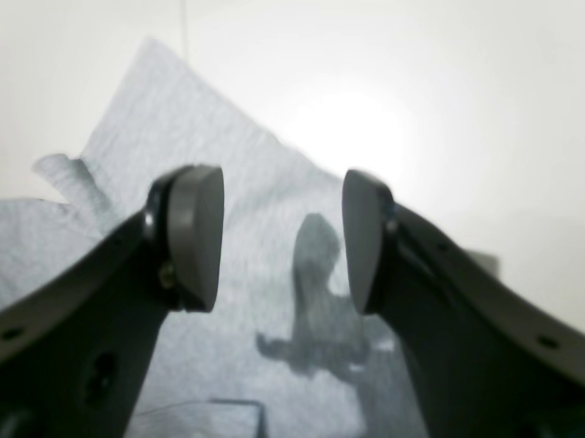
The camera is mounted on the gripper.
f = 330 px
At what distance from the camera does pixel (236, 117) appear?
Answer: About 228 mm
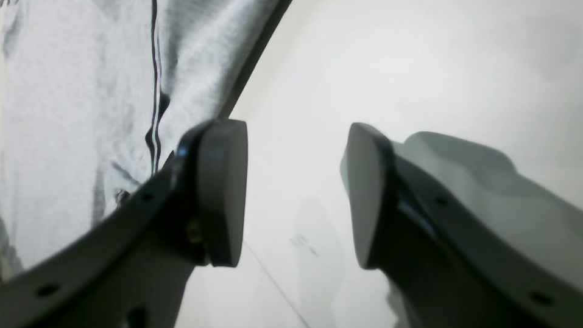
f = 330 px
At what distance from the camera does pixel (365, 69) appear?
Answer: About 141 mm
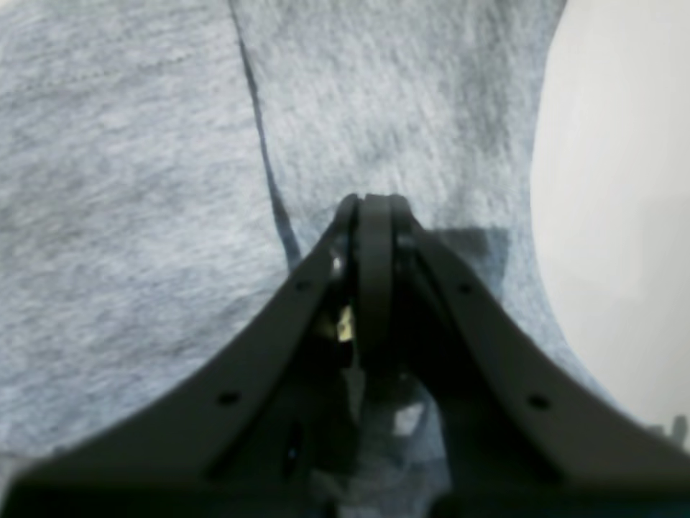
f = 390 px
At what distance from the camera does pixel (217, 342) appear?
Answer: About 121 mm
